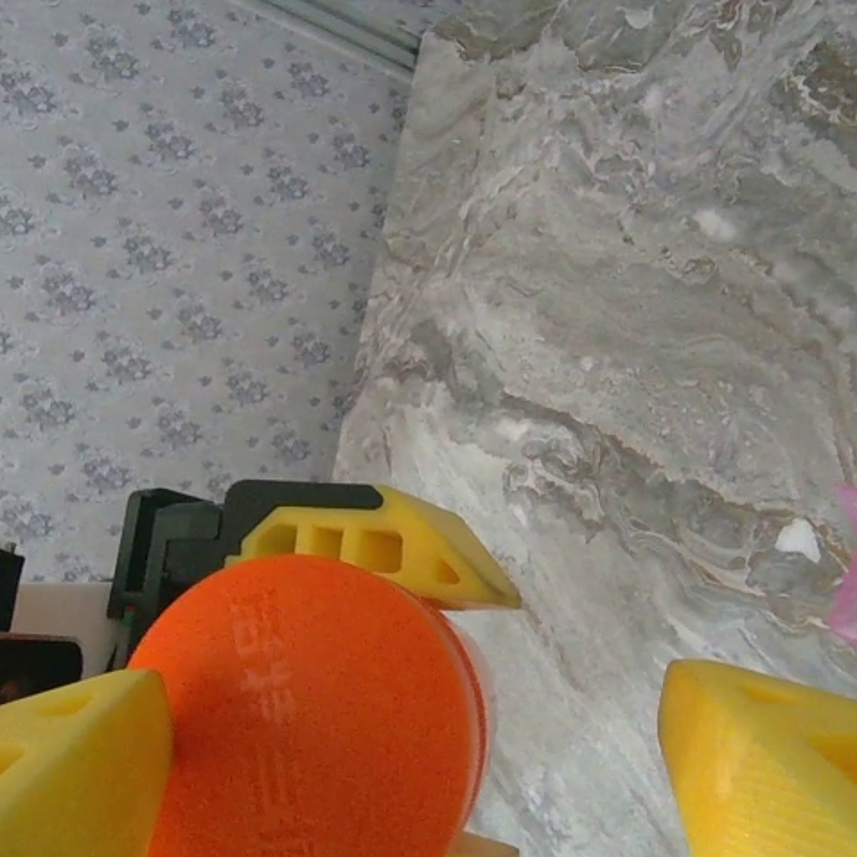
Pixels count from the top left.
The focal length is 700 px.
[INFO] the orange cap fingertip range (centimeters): 1.1
